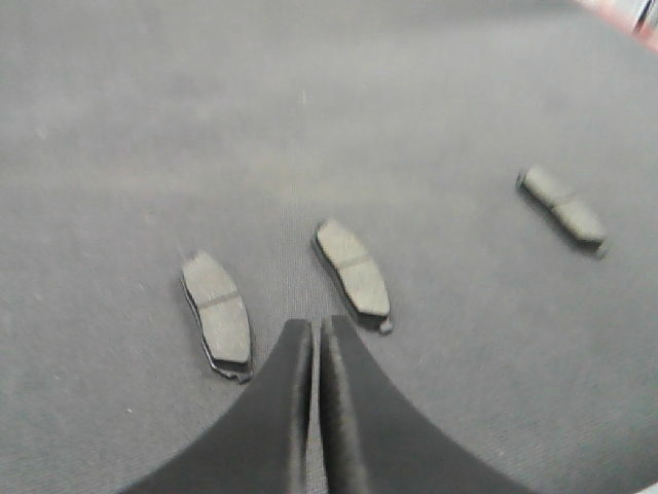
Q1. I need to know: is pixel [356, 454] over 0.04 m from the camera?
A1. Yes.

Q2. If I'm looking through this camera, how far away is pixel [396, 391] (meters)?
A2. The depth is 0.09 m.

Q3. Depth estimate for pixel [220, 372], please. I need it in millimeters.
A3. Roughly 343 mm.

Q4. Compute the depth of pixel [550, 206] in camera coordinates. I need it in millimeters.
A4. 487 mm from the camera.

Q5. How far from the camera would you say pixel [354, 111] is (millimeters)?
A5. Its depth is about 588 mm.

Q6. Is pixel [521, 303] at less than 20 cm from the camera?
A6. No.

